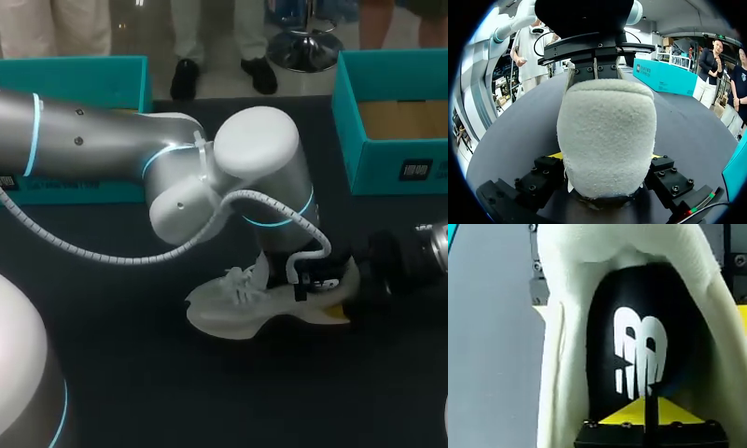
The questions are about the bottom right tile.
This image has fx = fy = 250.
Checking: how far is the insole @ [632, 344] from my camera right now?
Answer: ~0.113 m
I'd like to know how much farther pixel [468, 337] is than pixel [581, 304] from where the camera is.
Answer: ~0.126 m
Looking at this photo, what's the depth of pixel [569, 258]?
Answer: ~0.069 m
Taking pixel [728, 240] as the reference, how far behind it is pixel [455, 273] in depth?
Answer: ~0.155 m
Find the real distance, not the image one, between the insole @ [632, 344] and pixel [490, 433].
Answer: ~0.164 m
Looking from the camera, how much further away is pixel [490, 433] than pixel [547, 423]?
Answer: ~0.112 m
